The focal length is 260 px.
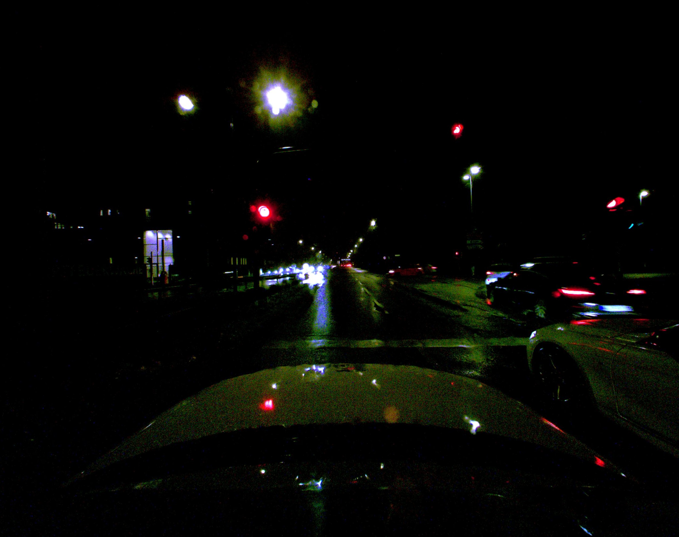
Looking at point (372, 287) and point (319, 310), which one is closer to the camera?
point (319, 310)

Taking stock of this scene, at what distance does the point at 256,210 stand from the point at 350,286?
1022 centimetres

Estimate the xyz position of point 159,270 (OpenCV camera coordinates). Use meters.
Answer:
(-23.85, 0.30, 34.91)

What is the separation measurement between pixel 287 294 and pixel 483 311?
7834 millimetres

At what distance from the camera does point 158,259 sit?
28428 millimetres

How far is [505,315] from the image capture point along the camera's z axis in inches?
296

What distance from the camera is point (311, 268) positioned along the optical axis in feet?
165

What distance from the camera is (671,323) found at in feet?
6.29

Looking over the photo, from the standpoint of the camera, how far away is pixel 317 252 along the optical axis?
4212 centimetres

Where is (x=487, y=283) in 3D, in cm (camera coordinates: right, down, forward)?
(878, 89, 1536)

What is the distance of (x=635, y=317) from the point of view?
2.63m

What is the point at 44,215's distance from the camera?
291 cm

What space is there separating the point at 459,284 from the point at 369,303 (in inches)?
391

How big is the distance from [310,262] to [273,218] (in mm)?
33483

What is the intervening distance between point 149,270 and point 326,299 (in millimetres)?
31476

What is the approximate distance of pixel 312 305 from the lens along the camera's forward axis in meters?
10.3

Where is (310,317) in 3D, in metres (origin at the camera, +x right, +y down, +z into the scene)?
(-0.85, 1.44, 7.78)

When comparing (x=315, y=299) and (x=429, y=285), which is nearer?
(x=315, y=299)

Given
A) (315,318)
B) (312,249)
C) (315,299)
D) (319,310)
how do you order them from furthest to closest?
(312,249) > (315,299) > (319,310) > (315,318)

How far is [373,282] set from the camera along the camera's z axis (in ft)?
70.6

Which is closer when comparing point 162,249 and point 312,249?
point 162,249

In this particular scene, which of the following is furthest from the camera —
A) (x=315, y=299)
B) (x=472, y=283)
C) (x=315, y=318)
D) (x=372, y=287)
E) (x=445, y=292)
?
(x=472, y=283)

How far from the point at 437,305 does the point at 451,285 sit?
8567 mm
